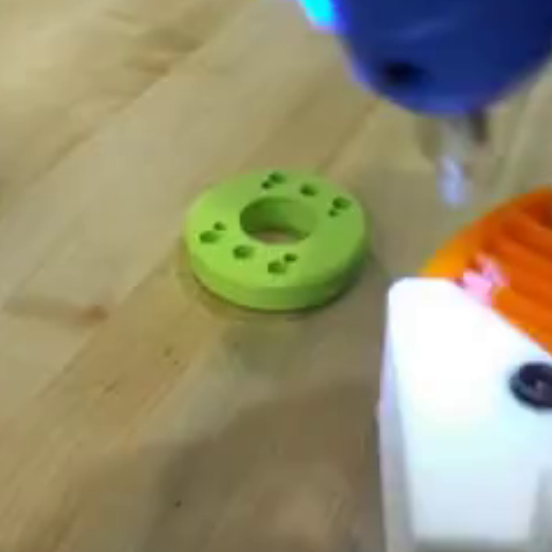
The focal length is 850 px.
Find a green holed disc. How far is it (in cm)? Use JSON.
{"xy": [276, 224], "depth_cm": 42.7}
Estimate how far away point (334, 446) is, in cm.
33.3
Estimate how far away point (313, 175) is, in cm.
44.1
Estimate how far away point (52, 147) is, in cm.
48.2
